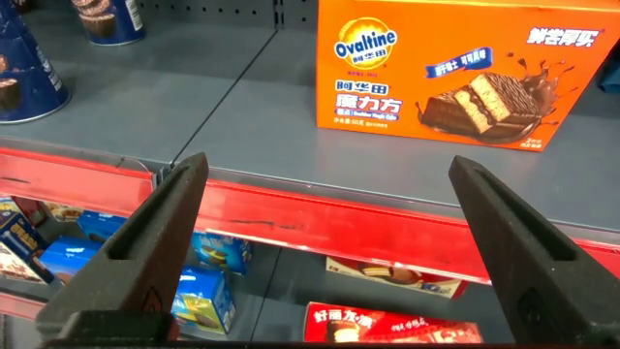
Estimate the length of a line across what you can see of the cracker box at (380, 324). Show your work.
Actual size ~ 24.7 cm
Edges: (305, 322), (477, 328)
Size in the image = sqrt((477 - 305)**2 + (328 - 322)**2) = 172 px
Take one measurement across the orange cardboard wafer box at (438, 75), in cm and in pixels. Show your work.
Actual size ~ 18.3 cm
Edges: (317, 75), (592, 75)
Size in the image = 592 - 317 = 275 px
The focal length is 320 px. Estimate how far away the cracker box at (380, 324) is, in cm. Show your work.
Depth = focal length * actual size / size in the image = 320 * 24.7 / 172 = 46.0 cm
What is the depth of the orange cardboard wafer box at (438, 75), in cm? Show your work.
Depth = focal length * actual size / size in the image = 320 * 18.3 / 275 = 21.3 cm
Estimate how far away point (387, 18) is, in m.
0.202
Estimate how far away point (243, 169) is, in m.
0.234
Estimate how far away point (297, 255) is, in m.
0.665
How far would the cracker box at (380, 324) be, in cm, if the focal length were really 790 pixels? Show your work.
Depth = focal length * actual size / size in the image = 790 * 24.7 / 172 = 113.4 cm
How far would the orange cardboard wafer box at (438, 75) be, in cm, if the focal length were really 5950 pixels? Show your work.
Depth = focal length * actual size / size in the image = 5950 * 18.3 / 275 = 395.9 cm
